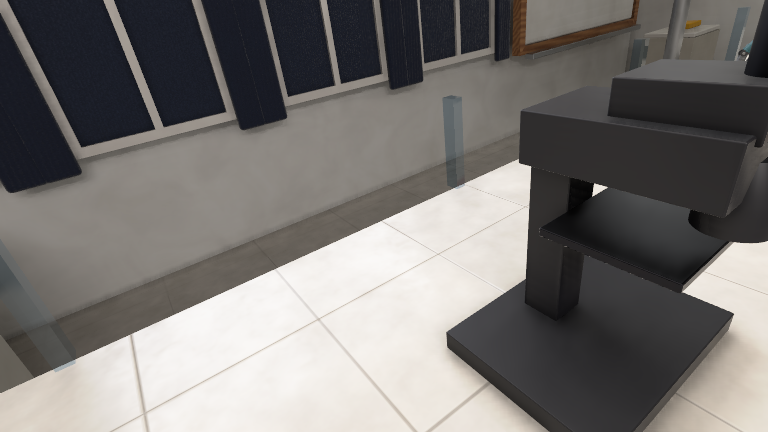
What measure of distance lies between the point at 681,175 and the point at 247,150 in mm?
2510

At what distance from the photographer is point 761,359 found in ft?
1.834

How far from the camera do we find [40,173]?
1.869 meters

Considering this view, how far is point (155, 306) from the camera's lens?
7.373 ft

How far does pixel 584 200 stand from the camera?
0.548 metres

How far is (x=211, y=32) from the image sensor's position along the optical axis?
2094 millimetres

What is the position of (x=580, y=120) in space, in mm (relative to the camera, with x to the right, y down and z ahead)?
(210, -102, 426)

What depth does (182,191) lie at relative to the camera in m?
2.419

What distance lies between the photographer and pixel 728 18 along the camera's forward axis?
12.914 ft

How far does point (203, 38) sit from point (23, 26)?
2.384 ft

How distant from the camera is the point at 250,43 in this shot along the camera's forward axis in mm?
2204

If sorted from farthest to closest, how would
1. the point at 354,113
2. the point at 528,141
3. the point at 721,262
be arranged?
the point at 354,113
the point at 721,262
the point at 528,141

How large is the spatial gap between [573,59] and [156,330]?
4.619 m

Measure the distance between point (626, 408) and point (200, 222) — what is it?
2.531 meters

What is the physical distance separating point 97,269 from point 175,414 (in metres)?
2.152

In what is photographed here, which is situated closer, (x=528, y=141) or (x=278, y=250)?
(x=528, y=141)

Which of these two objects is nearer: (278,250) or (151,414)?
(151,414)

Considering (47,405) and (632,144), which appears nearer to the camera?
(632,144)

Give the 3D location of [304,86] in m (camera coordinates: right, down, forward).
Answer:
(-0.503, -0.819, 2.519)

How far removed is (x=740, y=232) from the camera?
37.8 cm

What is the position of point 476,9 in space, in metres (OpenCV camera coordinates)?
(0.721, -1.610, 3.107)

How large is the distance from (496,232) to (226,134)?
6.675 ft

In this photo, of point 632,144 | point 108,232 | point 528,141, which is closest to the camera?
point 632,144
